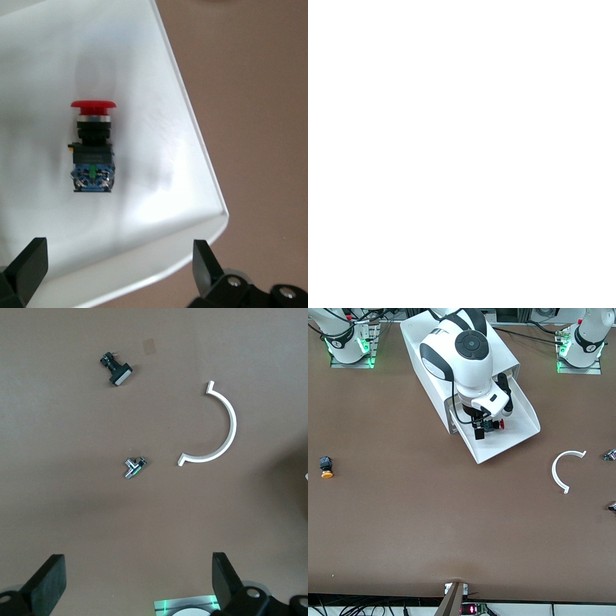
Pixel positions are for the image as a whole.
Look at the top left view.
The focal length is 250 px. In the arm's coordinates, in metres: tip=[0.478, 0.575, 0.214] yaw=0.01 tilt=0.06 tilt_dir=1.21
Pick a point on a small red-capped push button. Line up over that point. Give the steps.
Small red-capped push button: pixel (92, 148)
Where the gripper would land: (125, 210)
Gap right in the picture ≈ -0.025 m
Gap up in the picture ≈ 0.063 m
Picture right, in the arm's axes = (cos(yaw), sin(yaw)) = (cos(0.01), sin(0.01)) = (1.000, 0.010)
Picture up, in the arm's axes = (-sin(yaw), cos(yaw)) = (-0.010, 1.000)
Move = gap right × picture right + gap up × picture up = -0.025 × (1.000, 0.010) + 0.063 × (-0.010, 1.000) = (-0.026, 0.063) m
Target = tip + move = (0.478, 0.575) + (-0.026, 0.063) = (0.452, 0.638) m
Length of the move = √((-0.026)² + 0.063²) = 0.068 m
Already lined up (within 0.02 m)? 0.068 ≥ 0.02, so no
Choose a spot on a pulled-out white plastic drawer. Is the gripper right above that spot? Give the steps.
Pulled-out white plastic drawer: pixel (198, 160)
Where the gripper would land: (125, 210)
Gap right in the picture ≈ 0.071 m
Gap up in the picture ≈ 0.048 m
Picture right, in the arm's axes = (cos(yaw), sin(yaw)) = (cos(0.01), sin(0.01)) = (1.000, 0.010)
Picture up, in the arm's axes = (-sin(yaw), cos(yaw)) = (-0.010, 1.000)
Move = gap right × picture right + gap up × picture up = 0.071 × (1.000, 0.010) + 0.048 × (-0.010, 1.000) = (0.071, 0.049) m
Target = tip + move = (0.478, 0.575) + (0.071, 0.049) = (0.549, 0.624) m
Length of the move = √(0.071² + 0.049²) = 0.086 m
Lined up (within 0.02 m)? 0.086 ≥ 0.02, so no
